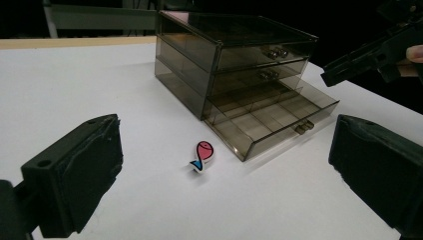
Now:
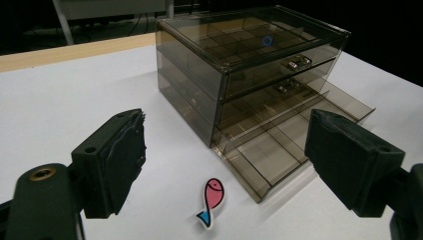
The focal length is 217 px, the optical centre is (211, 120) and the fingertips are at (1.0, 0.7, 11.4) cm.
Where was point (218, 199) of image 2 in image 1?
[208, 154]
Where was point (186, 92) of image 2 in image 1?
[181, 72]
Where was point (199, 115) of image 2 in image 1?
[192, 90]
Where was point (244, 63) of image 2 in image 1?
[234, 41]
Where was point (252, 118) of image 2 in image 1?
[238, 103]
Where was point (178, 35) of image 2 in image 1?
[178, 21]
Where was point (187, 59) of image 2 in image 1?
[184, 43]
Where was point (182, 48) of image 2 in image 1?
[180, 34]
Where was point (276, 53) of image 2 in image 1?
[260, 40]
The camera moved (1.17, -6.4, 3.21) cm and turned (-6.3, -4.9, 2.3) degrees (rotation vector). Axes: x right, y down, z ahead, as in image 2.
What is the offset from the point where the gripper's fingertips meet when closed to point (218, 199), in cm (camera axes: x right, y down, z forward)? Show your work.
Same point in image 1: (208, 154)
Lens distortion: small
Corrected for the turn = (208, 154) rotated by (6.3, 4.9, -2.3) degrees = (227, 130)
Parallax in y = 130 - 199 = -69 px
Pixels from centre = 130 - 120 = 10 px
Depth = (focal length * move down - pixels from centre * move ahead) / parallax = (217 * (-6.4) - 10 * 3.21) / (-69) = (-1388.8 - 32.1) / (-69) = -1420.9 / (-69) = 20.6 cm
Right of the camera = (x - centre x) * depth / focal length = (218 - 211) * 20.6 / 217 = 0.7 cm
Down from the camera = (y - centre y) * depth / focal length = (199 - 120) * 20.6 / 217 = 7.5 cm
Offset = (right, down, depth) - fingertips = (0.7, 7.5, 20.6) - (1.0, 0.7, 11.4) = (-0.3, 6.8, 9.2) cm
Between the fingers? no
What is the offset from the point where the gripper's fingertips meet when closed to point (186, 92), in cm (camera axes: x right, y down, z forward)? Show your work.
Same point in image 1: (181, 72)
Lens distortion: small
Corrected for the turn = (181, 72) rotated by (6.3, 4.9, -2.3) degrees = (197, 48)
Parallax in y = 48 - 92 = -44 px
Pixels from centre = 48 - 120 = -72 px
Depth = (focal length * move down - pixels from centre * move ahead) / parallax = (217 * (-6.4) - (-72) * 3.21) / (-44) = (-1388.8 - (-231.12)) / (-44) = -1157.68 / (-44) = 26.3 cm
Right of the camera = (x - centre x) * depth / focal length = (186 - 211) * 26.3 / 217 = -3.0 cm
Down from the camera = (y - centre y) * depth / focal length = (92 - 120) * 26.3 / 217 = -3.4 cm
Offset = (right, down, depth) - fingertips = (-3.0, -3.4, 26.3) - (1.0, 0.7, 11.4) = (-4.0, -4.1, 14.9) cm
Between the fingers? no
